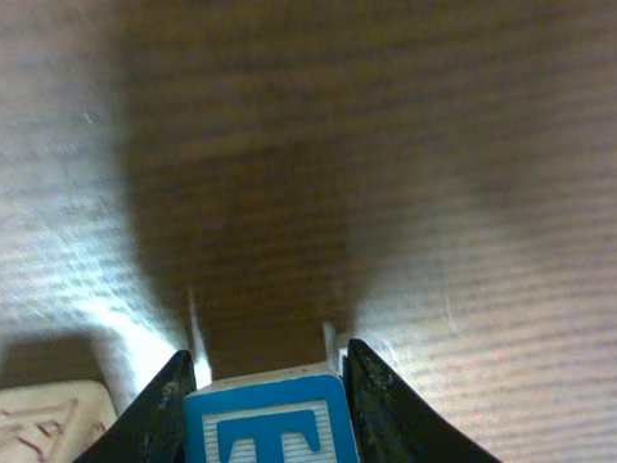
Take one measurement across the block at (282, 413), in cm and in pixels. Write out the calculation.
Real size ≈ 2.8 cm
Edge pixels: (184, 413), (347, 413)
Apparent size = 347 − 184 = 163 px
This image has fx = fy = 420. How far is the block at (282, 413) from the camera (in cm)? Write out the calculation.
Depth = focal length × real size ÷ apparent size = 420 × 2.8 ÷ 163 = 7.2 cm
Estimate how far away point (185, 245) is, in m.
0.09
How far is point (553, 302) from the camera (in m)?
0.10
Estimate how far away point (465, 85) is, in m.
0.08
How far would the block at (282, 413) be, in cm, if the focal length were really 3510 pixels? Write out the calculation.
Depth = focal length × real size ÷ apparent size = 3510 × 2.8 ÷ 163 = 60.3 cm
